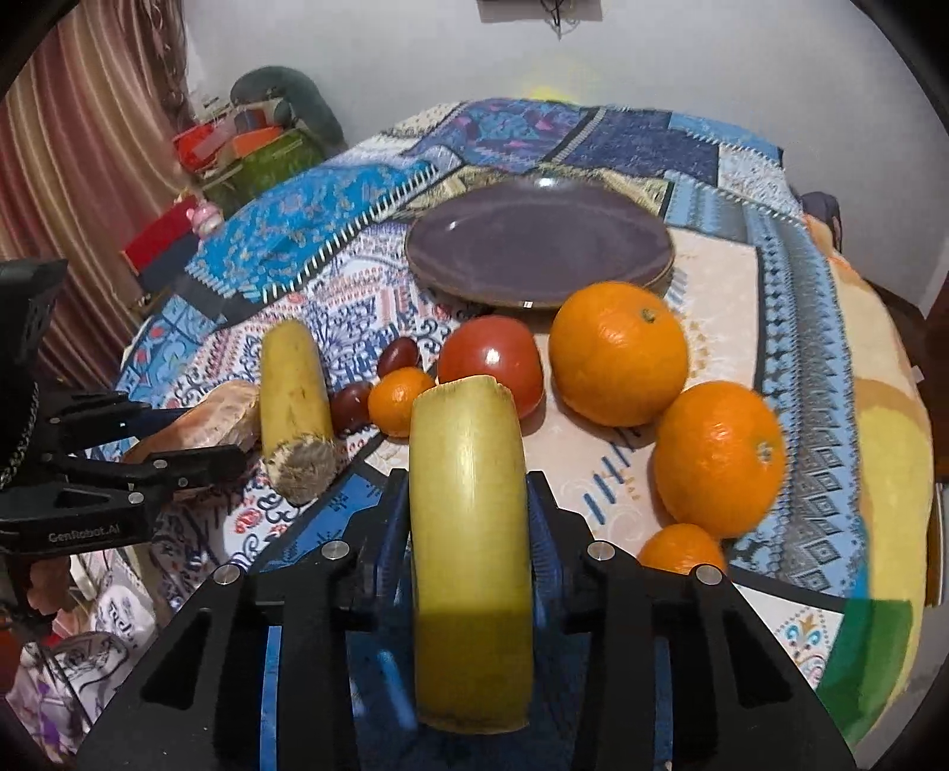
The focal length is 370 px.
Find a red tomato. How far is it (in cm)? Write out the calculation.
Location: (496, 346)
Opposite edges: (448, 337), (543, 380)
Span in the image = sqrt((543 - 448)**2 + (380 - 337)**2) = 104 px
Actual span ~ 4.5 cm
Distance from the camera = focal length * actual span / span in the image = 370 * 4.5 / 104 = 16.0 cm
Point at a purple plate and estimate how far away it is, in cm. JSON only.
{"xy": [525, 242], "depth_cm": 25.3}
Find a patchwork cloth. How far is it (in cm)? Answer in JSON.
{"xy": [752, 293], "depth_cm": 19.3}
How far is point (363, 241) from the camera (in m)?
0.304
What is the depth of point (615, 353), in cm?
13.3
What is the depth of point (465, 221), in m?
0.273
